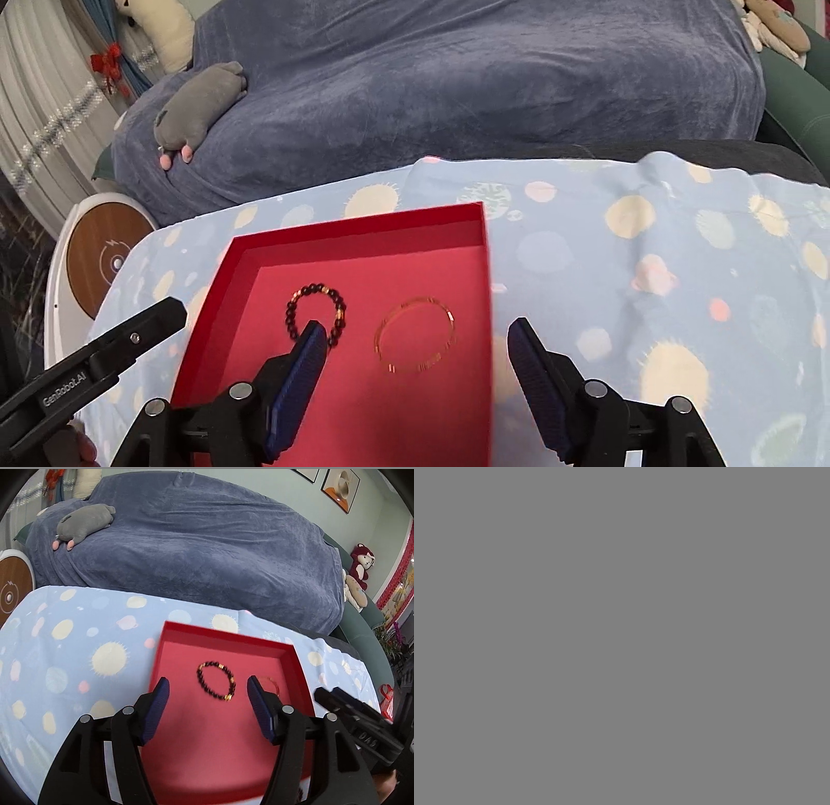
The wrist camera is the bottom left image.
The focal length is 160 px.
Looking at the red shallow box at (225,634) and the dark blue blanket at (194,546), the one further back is the dark blue blanket.
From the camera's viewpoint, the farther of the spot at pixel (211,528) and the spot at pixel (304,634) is the spot at pixel (211,528).
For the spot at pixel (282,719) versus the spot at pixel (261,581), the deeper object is the spot at pixel (261,581).
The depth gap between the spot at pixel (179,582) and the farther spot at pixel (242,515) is 15.5 cm.
